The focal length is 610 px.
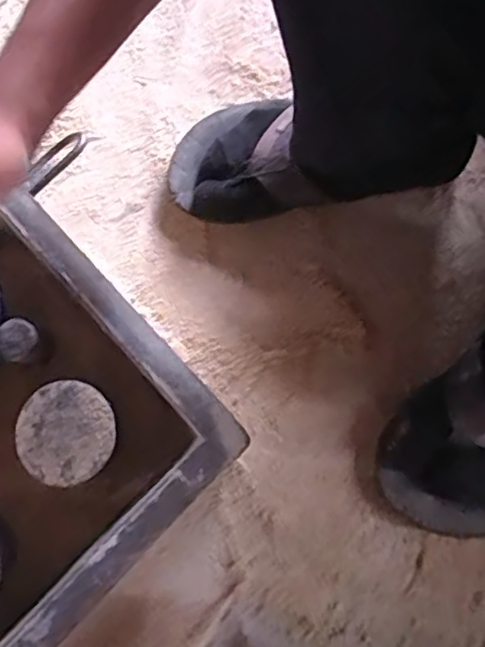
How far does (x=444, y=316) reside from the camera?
567mm

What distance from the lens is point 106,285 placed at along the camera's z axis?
39.2cm

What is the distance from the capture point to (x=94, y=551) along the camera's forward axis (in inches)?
14.59

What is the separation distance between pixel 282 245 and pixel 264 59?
0.197 metres

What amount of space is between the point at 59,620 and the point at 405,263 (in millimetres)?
388

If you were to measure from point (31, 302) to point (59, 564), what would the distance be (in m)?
0.173

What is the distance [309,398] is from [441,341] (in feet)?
0.411

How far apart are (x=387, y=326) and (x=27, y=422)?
312mm

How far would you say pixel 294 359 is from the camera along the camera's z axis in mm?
530

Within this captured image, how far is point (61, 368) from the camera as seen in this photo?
443mm

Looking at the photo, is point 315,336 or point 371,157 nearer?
point 371,157

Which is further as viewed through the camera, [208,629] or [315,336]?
[315,336]

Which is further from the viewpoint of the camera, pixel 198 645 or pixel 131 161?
pixel 131 161

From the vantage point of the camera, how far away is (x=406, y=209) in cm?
58.1

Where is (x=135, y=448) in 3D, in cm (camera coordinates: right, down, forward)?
(-7.7, 8.4, 44.6)

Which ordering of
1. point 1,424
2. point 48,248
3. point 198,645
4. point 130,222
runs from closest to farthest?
point 48,248 → point 1,424 → point 198,645 → point 130,222

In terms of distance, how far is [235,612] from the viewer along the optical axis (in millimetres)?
489

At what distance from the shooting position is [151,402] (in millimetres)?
450

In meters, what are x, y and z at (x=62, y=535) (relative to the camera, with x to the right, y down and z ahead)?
(-0.121, 0.136, 0.425)

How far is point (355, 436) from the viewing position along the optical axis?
0.528 m

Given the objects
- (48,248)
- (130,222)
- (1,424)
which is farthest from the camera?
(130,222)

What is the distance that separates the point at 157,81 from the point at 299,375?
0.994 feet

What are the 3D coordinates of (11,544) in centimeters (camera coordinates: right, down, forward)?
(-15.3, 14.1, 41.8)
